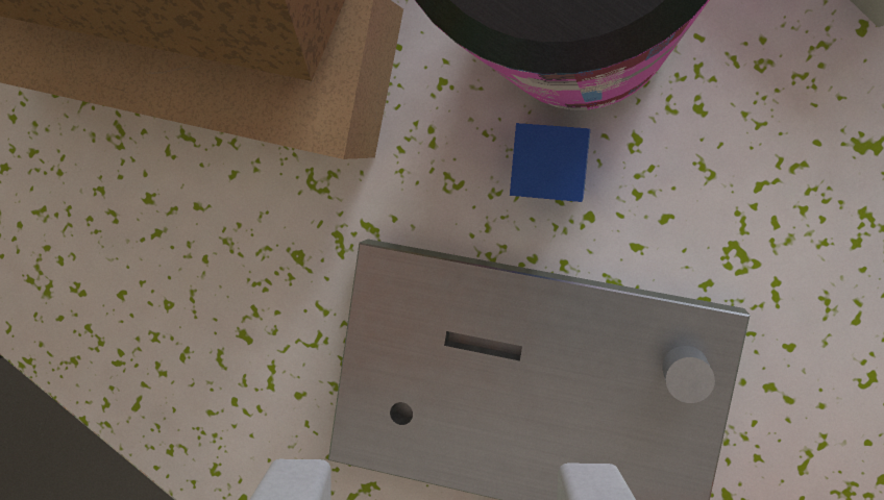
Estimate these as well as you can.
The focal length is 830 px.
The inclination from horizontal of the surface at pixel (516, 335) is 0 degrees.
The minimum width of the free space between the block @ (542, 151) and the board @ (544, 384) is 2.3 cm.
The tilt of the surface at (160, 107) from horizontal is 0 degrees.
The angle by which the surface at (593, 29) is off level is 0 degrees.
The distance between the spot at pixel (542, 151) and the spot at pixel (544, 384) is 7.0 cm.
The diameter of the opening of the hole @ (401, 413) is 0.7 cm.
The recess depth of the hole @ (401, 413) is 0.7 cm.
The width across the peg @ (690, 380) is 1.3 cm.
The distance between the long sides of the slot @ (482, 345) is 0.5 cm.
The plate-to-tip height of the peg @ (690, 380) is 1.4 cm.
